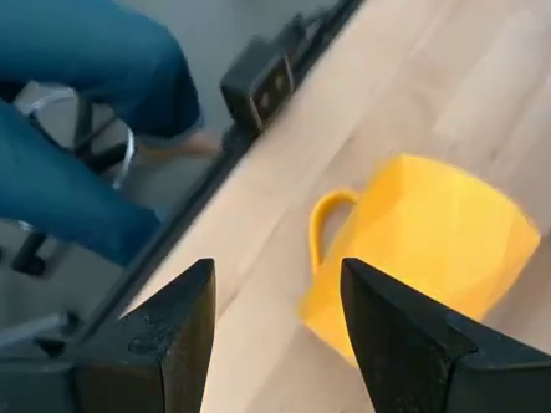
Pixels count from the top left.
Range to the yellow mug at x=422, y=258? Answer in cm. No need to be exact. 18
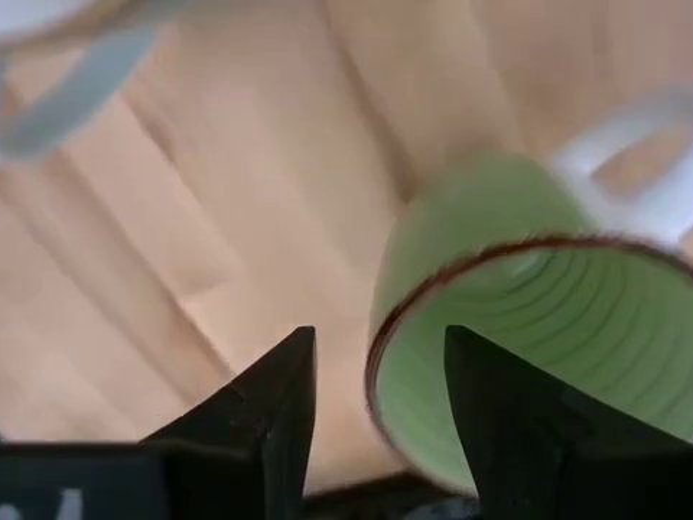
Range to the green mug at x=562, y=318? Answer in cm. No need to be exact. 15
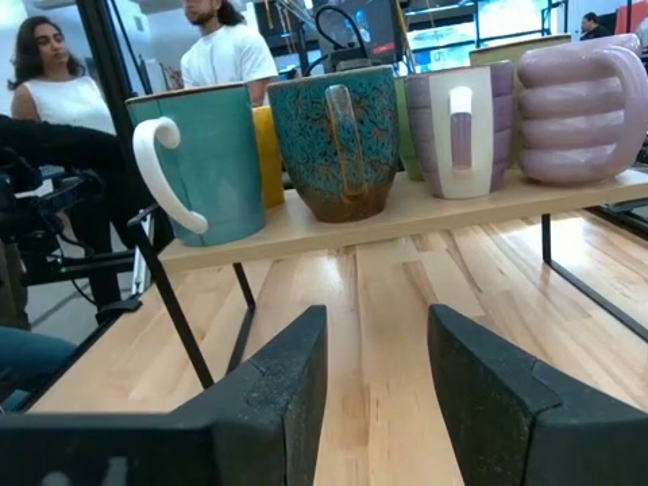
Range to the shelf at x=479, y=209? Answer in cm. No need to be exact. 33
